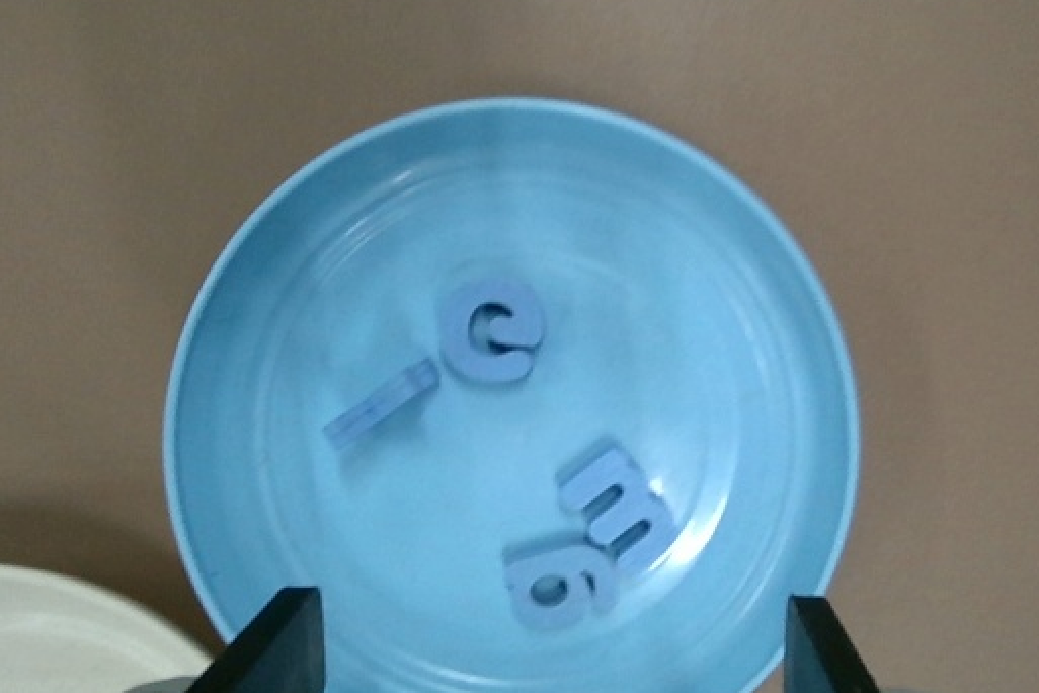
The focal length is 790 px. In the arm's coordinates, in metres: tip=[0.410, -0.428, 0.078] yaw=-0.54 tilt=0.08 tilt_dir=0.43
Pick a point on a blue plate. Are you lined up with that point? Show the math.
Blue plate: at (691, 351)
Spot straight below the gripper: (561, 529)
Error right in the image ~ 0.042 m
Error up in the image ~ 0.055 m
Image right, in the arm's axes = (cos(yaw), sin(yaw)) = (cos(-0.54), sin(-0.54)) = (0.858, -0.514)
Image up, in the arm's axes = (-sin(yaw), cos(yaw)) = (0.514, 0.858)
Move = error right * image right + error up * image up = 0.042 * (0.858, -0.514) + 0.055 * (0.514, 0.858) = (0.064, 0.026) m
New position = tip + move = (0.410, -0.428) + (0.064, 0.026) = (0.474, -0.402) m
Distance to move = sqrt(0.064**2 + 0.026**2) = 0.069 m
Lined up (within 0.02 m)? 0.069 >= 0.02, so no
